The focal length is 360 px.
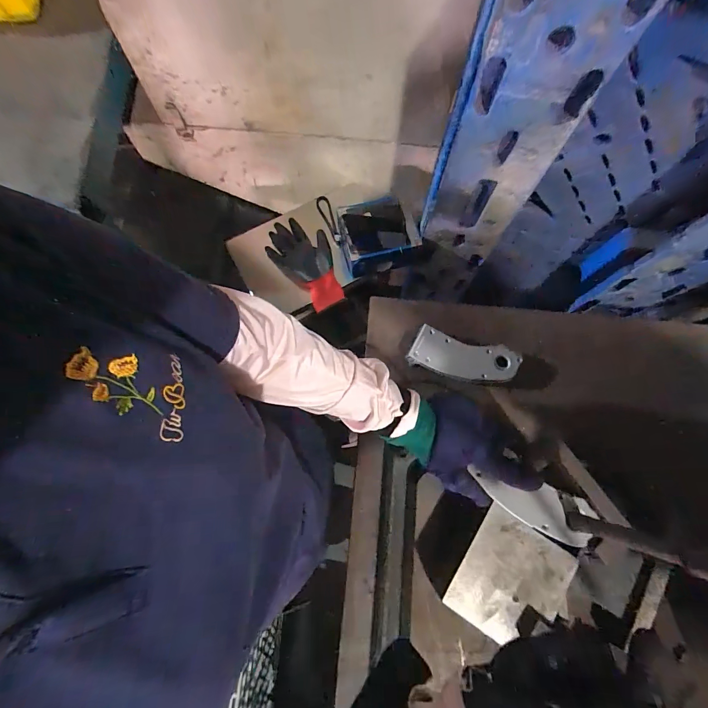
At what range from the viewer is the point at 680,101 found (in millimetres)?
534

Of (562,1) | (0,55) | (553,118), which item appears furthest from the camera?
(0,55)

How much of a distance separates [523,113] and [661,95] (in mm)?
255

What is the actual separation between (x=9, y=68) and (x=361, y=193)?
667 mm

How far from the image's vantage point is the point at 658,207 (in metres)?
0.711

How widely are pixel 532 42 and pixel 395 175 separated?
0.452 metres

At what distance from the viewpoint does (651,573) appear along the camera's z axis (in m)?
0.447

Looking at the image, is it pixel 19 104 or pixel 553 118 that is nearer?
pixel 553 118

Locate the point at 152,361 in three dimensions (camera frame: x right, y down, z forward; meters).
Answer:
(-0.116, 0.004, 0.209)

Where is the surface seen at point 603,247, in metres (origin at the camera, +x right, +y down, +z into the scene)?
(0.573, -0.244, 0.833)

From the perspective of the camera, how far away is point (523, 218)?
841mm

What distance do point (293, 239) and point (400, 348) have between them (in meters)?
0.359

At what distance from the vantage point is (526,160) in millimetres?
523

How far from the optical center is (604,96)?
542 millimetres

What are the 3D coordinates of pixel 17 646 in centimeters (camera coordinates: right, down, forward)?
(-12.8, 11.2, 13.8)

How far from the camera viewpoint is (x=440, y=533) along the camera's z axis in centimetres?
50.7

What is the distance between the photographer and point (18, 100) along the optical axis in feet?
2.085

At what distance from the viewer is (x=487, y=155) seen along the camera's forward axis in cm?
53.2

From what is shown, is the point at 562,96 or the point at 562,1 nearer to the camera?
the point at 562,1

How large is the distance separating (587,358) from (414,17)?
64.8 cm

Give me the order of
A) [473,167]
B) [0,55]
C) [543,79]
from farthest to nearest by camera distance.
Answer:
[0,55], [473,167], [543,79]

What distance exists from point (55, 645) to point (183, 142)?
878 millimetres
